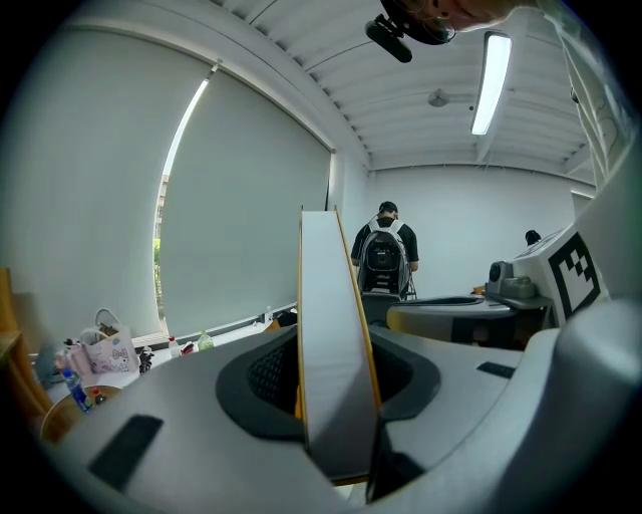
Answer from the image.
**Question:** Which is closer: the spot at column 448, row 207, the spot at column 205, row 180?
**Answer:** The spot at column 205, row 180

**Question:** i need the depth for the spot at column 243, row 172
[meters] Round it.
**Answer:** About 1.02 metres

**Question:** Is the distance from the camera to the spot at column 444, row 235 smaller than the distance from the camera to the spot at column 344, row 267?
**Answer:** No

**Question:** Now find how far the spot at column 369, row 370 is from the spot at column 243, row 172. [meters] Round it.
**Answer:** About 1.35 metres

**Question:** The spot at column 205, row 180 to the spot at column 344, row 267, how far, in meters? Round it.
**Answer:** About 1.18 metres

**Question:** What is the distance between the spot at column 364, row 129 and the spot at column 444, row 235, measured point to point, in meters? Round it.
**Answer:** About 2.10 metres

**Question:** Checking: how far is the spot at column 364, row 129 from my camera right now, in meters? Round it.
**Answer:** About 1.83 metres

